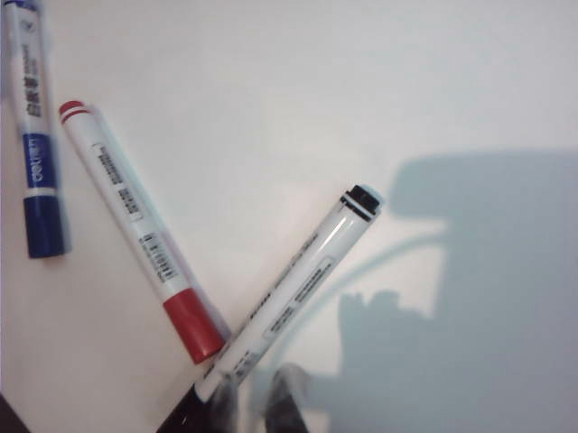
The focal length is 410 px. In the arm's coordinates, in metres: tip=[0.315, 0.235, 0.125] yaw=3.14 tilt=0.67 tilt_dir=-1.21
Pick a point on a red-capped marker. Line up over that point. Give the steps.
Red-capped marker: pixel (145, 234)
Where the gripper would land: (331, 314)
Offset right in the image ≈ -0.087 m
Offset up in the image ≈ 0.034 m
Image right, in the arm's axes = (cos(yaw), sin(yaw)) = (cos(3.14), sin(3.14)) = (-1.000, 0.002)
Image up, in the arm's axes = (-sin(yaw), cos(yaw)) = (-0.002, -1.000)
Move = offset right × image right + offset up × image up = -0.087 × (-1.000, 0.002) + 0.034 × (-0.002, -1.000) = (0.087, -0.034) m
New position = tip + move = (0.315, 0.235) + (0.087, -0.034) = (0.402, 0.201) m
Length of the move = √(0.087² + (-0.034)²) = 0.093 m
Lined up before the move (within 0.02 m)? 0.093 ≥ 0.02, so no
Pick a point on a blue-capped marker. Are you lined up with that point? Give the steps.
Blue-capped marker: pixel (23, 20)
Where the gripper would land: (331, 314)
Offset right in the image ≈ -0.167 m
Offset up in the image ≈ 0.149 m
Image right, in the arm's axes = (cos(yaw), sin(yaw)) = (cos(3.14), sin(3.14)) = (-1.000, 0.002)
Image up, in the arm's axes = (-sin(yaw), cos(yaw)) = (-0.002, -1.000)
Move = offset right × image right + offset up × image up = -0.167 × (-1.000, 0.002) + 0.149 × (-0.002, -1.000) = (0.167, -0.149) m
New position = tip + move = (0.315, 0.235) + (0.167, -0.149) = (0.482, 0.086) m
Length of the move = √(0.167² + (-0.149)²) = 0.224 m
Lined up (within 0.02 m)? 0.224 ≥ 0.02, so no
